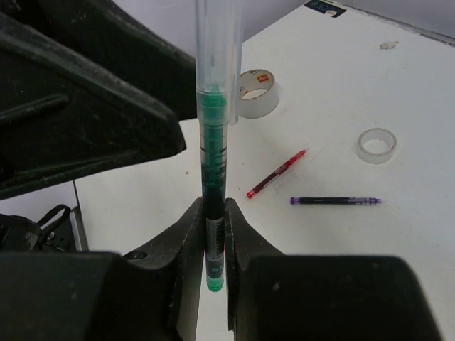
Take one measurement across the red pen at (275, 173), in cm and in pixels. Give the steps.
Real span ≈ 11.8 cm
Edges: (247, 197), (305, 150)
Apparent span = sqrt((305 - 247)^2 + (197 - 150)^2) = 75 px
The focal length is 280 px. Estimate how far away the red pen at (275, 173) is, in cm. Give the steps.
Distance = focal length * real span / apparent span = 280 * 11.8 / 75 = 44.1 cm
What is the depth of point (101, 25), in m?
0.114
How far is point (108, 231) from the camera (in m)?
0.475
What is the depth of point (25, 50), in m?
0.078
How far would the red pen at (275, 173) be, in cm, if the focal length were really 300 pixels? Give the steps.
Distance = focal length * real span / apparent span = 300 * 11.8 / 75 = 47.2 cm
